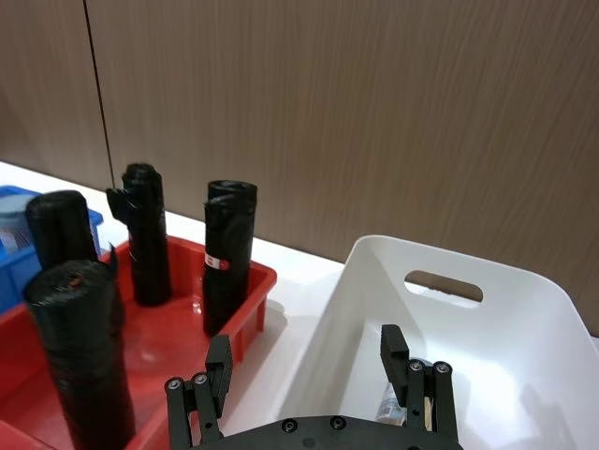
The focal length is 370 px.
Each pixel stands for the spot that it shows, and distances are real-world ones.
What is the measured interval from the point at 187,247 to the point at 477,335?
323mm

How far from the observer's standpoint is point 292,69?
1.482ft

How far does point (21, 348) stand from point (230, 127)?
0.35 m

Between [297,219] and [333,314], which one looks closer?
[333,314]

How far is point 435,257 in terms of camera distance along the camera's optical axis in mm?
367

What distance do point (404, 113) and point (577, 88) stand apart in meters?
0.16

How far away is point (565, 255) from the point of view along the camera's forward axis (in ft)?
1.36

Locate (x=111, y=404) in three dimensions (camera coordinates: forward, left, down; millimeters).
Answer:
(236, 120, 116)

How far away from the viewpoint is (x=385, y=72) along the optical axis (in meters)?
0.41

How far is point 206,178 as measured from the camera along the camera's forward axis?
0.57m

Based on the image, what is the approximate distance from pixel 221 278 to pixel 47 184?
1.700 feet

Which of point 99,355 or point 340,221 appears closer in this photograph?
point 99,355

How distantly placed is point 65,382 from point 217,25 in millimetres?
428

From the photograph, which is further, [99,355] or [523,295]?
[523,295]

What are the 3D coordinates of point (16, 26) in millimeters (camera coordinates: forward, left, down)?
(577, 443, -313)

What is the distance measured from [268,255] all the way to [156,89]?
292 mm

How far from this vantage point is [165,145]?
57.3cm

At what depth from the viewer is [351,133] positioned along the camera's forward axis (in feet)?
1.50

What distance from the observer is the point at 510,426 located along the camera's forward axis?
322mm

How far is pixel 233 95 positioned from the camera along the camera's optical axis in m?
0.50

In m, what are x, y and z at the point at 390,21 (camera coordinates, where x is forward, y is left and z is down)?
(0.389, -0.099, -0.217)

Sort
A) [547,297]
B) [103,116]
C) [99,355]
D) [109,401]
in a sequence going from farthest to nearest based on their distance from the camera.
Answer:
[103,116]
[547,297]
[109,401]
[99,355]

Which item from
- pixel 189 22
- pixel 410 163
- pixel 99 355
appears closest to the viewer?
pixel 99 355
